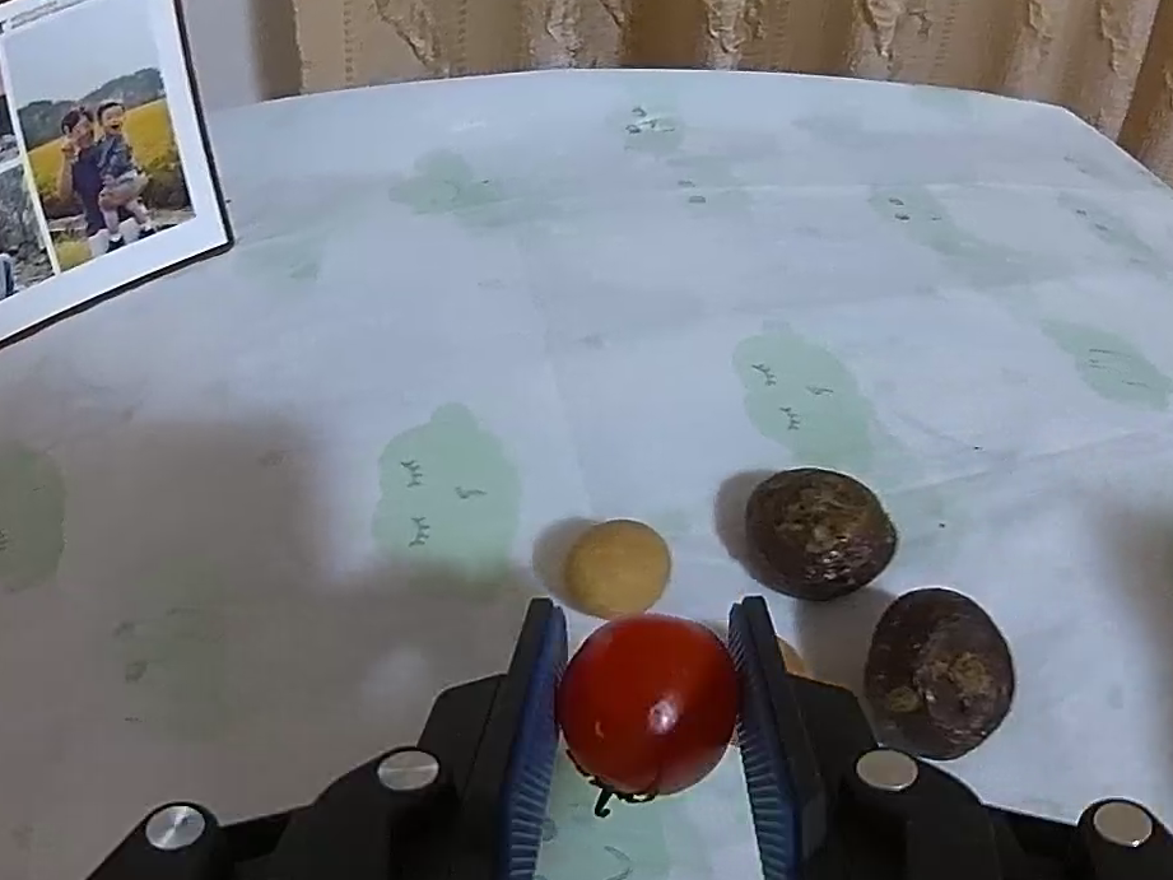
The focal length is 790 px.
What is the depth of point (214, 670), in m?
0.174
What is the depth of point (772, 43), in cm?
69.0
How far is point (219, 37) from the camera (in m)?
0.557
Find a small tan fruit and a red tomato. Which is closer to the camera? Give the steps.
Small tan fruit: pixel (615, 566), depth ≈ 18.8 cm
Red tomato: pixel (647, 706), depth ≈ 10.3 cm
Compare the depths: 10.3 < 18.8
Closer: red tomato
